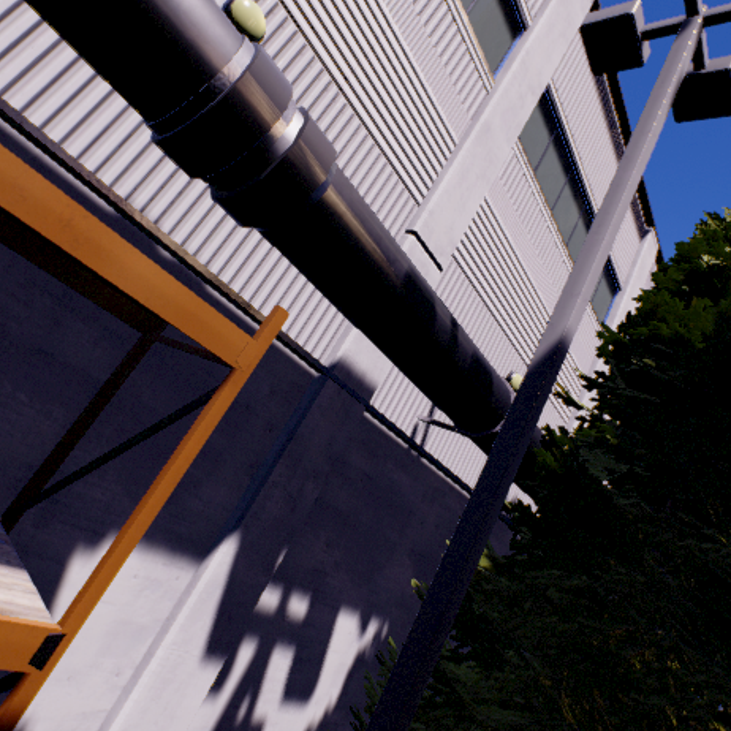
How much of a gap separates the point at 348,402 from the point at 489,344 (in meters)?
3.83

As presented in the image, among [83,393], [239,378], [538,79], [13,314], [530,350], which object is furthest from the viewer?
[530,350]

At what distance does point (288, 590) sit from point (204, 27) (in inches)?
266

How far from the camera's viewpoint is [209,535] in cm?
640

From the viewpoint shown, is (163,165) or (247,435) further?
(247,435)

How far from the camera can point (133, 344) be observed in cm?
536

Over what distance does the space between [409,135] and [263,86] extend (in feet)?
12.7

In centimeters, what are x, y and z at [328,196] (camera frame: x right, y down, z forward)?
(-33, -157, 465)

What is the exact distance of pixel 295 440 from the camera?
672 centimetres

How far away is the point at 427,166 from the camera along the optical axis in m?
7.71

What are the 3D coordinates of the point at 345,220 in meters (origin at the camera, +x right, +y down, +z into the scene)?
(-0.18, -1.41, 4.84)

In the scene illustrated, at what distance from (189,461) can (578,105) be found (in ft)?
36.5

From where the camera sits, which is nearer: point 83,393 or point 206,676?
point 83,393

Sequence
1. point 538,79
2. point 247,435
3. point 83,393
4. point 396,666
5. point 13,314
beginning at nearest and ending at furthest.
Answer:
point 396,666
point 13,314
point 83,393
point 247,435
point 538,79

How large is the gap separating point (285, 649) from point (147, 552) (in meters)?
2.88

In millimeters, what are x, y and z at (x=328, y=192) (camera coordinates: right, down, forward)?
(-329, -1610, 4627)

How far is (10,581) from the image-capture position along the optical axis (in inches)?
152

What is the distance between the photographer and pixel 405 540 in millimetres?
9084

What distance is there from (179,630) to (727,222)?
1128 cm

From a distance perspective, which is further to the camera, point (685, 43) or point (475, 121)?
point (475, 121)

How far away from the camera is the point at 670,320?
567cm

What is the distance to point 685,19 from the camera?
501 cm

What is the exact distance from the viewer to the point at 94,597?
11.9 feet
